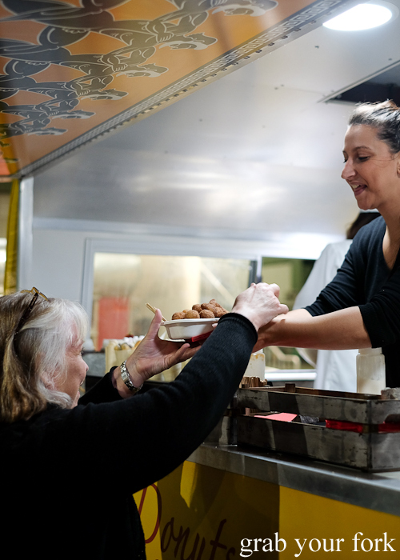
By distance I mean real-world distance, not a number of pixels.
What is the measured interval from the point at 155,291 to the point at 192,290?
347 millimetres

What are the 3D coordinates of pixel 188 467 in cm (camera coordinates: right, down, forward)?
(-3, 53, 163)

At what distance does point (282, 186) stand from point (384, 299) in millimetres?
3469

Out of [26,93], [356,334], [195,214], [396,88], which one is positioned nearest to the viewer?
[356,334]

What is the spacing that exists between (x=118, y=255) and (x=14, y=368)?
3.88 meters

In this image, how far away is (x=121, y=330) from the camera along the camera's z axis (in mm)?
4977

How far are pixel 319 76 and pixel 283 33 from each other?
1751mm

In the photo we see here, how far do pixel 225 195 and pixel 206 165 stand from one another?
373mm

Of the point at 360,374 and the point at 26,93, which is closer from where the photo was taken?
the point at 360,374

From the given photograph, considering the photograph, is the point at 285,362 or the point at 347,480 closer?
the point at 347,480

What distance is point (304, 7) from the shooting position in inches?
61.1

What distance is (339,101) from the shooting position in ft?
12.4

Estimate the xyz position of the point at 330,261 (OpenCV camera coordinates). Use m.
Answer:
(0.91, -0.13, 4.02)

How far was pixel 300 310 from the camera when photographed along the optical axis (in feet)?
6.36

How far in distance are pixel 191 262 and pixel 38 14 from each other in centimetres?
367

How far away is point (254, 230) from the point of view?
5.26 meters

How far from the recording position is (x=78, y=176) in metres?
4.45

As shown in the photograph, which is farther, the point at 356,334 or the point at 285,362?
the point at 285,362

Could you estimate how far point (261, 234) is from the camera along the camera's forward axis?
532 centimetres

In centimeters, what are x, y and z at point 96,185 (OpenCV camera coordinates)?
(-81, -74, 452)

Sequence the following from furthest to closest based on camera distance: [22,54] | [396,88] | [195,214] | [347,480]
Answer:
[195,214], [396,88], [22,54], [347,480]

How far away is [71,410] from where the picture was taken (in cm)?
105

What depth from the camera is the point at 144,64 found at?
78.0 inches
